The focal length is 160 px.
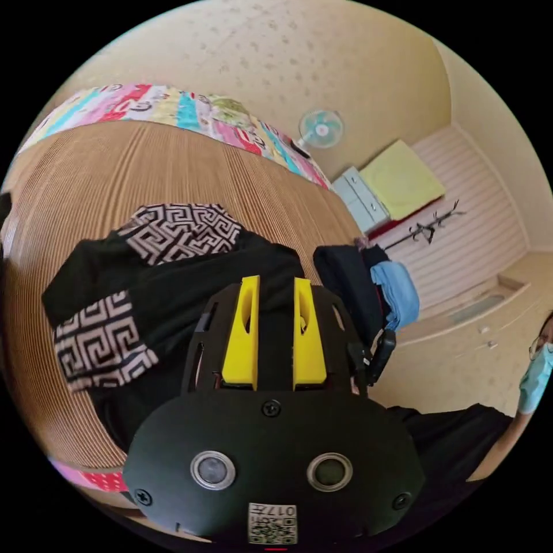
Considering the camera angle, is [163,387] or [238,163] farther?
[238,163]

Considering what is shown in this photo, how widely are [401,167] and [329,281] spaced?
7.210 ft

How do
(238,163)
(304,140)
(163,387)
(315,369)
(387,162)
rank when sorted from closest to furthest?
(315,369) → (163,387) → (238,163) → (304,140) → (387,162)

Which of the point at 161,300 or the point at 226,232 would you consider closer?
the point at 161,300

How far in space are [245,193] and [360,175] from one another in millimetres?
2105

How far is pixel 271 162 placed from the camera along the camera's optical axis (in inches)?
25.29

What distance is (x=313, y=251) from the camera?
1.680 feet

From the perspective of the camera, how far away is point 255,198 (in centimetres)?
44.1

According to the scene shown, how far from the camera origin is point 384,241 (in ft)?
6.35

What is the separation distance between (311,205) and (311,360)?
0.74 meters

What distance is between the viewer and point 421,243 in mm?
1615

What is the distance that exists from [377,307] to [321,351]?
21.12 inches

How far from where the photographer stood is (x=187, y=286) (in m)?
0.21

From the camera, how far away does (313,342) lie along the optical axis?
0.251ft

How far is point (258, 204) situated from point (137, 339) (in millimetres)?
432

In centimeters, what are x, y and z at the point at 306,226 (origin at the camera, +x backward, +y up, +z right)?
(-56.7, 20.5, 10.0)

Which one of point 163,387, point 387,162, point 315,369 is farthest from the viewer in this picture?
point 387,162

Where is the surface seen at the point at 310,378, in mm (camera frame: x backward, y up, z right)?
(-62, -41, 13)

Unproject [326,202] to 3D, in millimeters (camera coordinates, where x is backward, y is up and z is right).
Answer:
(-854, 463, 272)

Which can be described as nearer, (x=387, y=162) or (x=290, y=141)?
(x=290, y=141)

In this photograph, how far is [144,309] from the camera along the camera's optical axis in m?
0.16

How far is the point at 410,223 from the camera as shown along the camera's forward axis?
65.56 inches

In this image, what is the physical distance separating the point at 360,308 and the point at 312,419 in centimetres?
45.4
